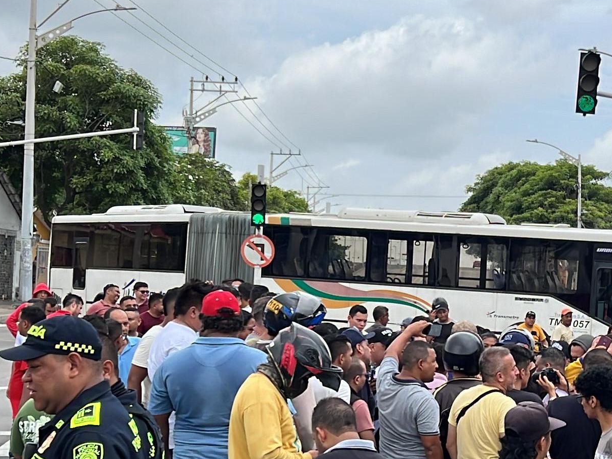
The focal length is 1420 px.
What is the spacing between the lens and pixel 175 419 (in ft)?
26.4

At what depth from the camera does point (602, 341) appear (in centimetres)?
1323

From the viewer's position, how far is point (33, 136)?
4751 centimetres

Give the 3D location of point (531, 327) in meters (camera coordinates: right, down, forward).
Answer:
(3.54, 1.54, 22.04)

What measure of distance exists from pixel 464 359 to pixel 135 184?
4997 cm

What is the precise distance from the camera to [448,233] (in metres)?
32.3

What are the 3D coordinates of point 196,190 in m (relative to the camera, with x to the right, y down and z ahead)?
(-5.85, -2.06, 78.99)

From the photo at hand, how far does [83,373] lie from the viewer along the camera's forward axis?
4942 mm

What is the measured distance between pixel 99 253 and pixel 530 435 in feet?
99.8

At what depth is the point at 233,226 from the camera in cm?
3500

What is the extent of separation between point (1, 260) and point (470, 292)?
125 ft

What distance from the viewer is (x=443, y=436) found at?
9.07 metres

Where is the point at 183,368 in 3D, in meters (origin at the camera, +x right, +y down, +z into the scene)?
(-0.67, 0.77, 7.93)

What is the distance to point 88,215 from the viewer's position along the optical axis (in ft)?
146

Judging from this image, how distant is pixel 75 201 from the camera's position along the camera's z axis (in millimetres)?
59055

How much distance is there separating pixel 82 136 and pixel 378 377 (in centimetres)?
3299

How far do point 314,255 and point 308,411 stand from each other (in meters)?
24.8

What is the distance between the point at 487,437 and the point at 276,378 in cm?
138
